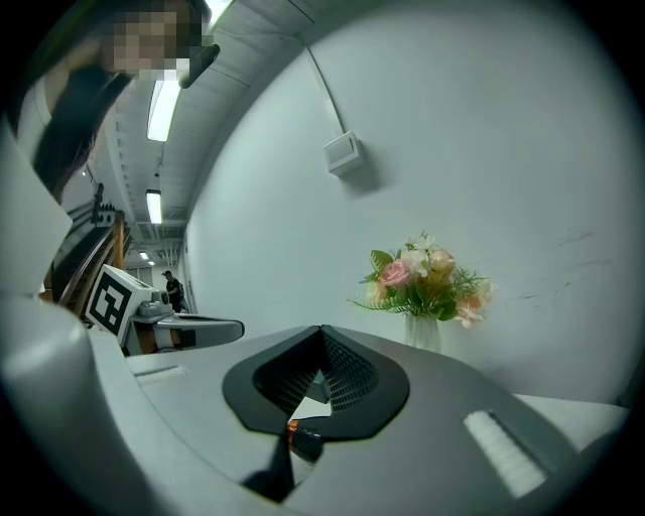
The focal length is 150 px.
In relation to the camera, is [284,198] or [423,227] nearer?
[423,227]

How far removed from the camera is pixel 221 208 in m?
0.966

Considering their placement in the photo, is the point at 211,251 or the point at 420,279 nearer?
the point at 420,279

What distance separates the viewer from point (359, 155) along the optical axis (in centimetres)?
30.2

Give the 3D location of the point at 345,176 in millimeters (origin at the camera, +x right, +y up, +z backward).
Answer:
(57, 200, -370)

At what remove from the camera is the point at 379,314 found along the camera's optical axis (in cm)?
33.5

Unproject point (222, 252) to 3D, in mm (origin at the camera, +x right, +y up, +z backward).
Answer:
(-725, 7, -973)

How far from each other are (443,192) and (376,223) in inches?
6.11

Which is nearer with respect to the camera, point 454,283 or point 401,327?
point 454,283

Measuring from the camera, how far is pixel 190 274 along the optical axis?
224.9cm

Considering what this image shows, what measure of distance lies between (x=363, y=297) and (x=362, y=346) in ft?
0.989

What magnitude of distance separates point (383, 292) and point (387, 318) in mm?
171

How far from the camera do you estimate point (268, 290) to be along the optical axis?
2.015 ft

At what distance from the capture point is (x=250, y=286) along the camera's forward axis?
719mm

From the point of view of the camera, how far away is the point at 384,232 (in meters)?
0.322

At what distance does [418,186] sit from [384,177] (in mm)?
79

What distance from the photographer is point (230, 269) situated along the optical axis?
0.883 metres
